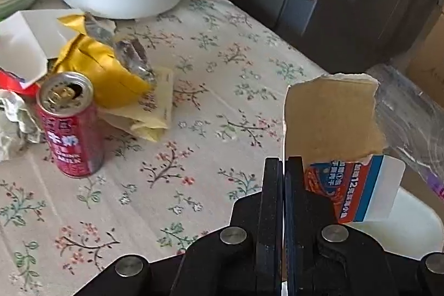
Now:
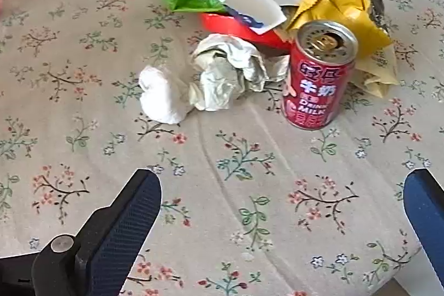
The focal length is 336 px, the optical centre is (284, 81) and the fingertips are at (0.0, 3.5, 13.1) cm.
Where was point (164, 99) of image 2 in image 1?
out of view
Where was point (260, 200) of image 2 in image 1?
[31, 244]
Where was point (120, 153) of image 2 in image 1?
out of view
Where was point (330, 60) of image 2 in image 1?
[62, 112]
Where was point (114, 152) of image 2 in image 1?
out of view
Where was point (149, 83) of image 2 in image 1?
out of view
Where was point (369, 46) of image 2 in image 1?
[123, 92]
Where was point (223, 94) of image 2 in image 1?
[3, 146]
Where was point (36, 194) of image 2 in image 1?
out of view
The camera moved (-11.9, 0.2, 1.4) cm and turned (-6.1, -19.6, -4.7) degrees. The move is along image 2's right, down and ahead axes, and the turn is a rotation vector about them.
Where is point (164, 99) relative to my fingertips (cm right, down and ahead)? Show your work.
In image 1: out of view, so can't triangulate
Estimated depth ≈ 26.2 cm
Right of the camera ≈ -9.8 cm
Down from the camera ≈ 1.5 cm
From the fingertips = (right, down, depth) - fingertips = (-9.8, 1.5, 26.2) - (0.0, 3.5, 13.1) = (-9.8, -2.0, 13.1) cm
Would the fingertips close on that exact spot? no
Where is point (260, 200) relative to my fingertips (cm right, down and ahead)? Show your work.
In image 1: (31, 244)
Lens distortion: too large to triangulate
Estimated depth ≈ 24.7 cm
Right of the camera ≈ -1.9 cm
Down from the camera ≈ 9.1 cm
From the fingertips = (right, down, depth) - fingertips = (-1.9, 9.1, 24.7) - (0.0, 3.5, 13.1) = (-1.9, 5.6, 11.6) cm
Would the fingertips close on that exact spot? no
